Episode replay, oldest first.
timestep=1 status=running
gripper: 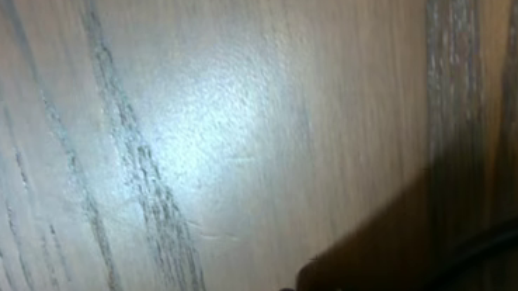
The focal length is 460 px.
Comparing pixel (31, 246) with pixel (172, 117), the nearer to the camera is pixel (172, 117).
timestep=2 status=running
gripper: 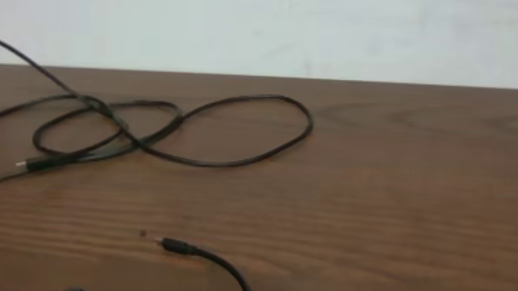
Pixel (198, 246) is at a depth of 35.2 cm.
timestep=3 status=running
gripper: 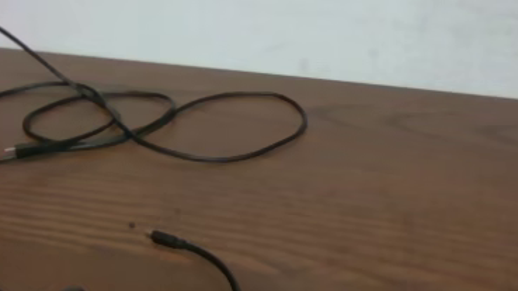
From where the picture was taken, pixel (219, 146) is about 46.6 cm away.
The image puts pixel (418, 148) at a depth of 46.3 cm.
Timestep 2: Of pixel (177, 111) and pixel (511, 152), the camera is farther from pixel (177, 111).
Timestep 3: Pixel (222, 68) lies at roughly 63.9 cm from the camera.
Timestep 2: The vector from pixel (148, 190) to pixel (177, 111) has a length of 15.0 cm.
